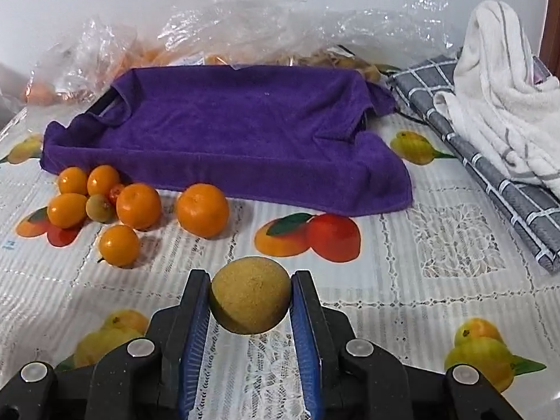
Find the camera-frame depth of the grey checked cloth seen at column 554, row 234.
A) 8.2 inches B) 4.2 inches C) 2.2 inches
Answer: A) 8.2 inches
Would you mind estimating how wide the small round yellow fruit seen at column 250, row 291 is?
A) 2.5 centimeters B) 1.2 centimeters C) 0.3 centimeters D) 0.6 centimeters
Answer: A) 2.5 centimeters
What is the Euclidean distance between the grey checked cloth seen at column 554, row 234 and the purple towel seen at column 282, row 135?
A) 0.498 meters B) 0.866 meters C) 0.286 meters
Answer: C) 0.286 meters
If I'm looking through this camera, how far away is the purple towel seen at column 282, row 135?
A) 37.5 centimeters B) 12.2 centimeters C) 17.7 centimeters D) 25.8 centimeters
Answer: A) 37.5 centimeters
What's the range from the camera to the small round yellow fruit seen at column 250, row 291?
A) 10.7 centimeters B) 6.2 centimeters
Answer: A) 10.7 centimeters
